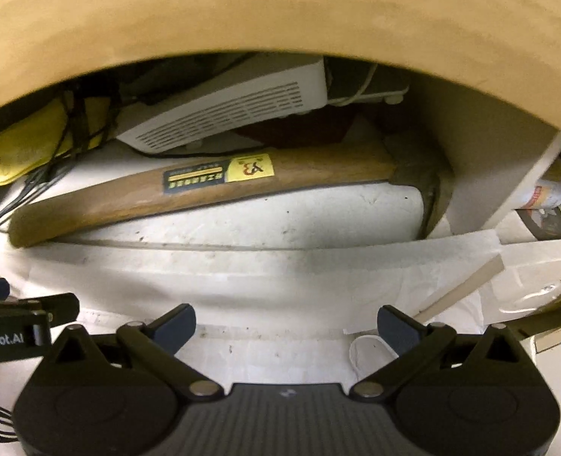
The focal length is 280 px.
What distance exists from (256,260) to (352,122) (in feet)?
0.402

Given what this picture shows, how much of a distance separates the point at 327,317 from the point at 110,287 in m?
0.171

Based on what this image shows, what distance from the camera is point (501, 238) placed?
0.167 metres

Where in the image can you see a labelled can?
(547, 188)

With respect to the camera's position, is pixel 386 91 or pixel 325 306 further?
pixel 325 306

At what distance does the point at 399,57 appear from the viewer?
0.169 feet

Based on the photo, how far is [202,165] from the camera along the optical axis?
0.513 feet

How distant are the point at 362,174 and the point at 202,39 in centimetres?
14.1

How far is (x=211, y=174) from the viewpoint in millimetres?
154

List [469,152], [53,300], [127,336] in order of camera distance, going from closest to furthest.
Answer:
[127,336] → [53,300] → [469,152]

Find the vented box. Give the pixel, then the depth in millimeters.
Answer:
(231, 105), 153 millimeters

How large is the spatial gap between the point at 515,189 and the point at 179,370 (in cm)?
16.7

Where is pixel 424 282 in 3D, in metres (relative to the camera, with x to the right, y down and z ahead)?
(0.090, 0.034, 0.158)

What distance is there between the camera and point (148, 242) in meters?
0.158

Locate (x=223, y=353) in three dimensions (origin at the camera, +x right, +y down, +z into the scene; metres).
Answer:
(-0.066, 0.144, 0.296)

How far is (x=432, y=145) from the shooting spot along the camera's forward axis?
0.177 meters

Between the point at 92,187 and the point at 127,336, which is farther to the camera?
the point at 92,187

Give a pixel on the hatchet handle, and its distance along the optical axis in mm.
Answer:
(211, 188), 154 mm

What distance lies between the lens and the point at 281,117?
0.179m

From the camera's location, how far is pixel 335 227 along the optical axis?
0.167m
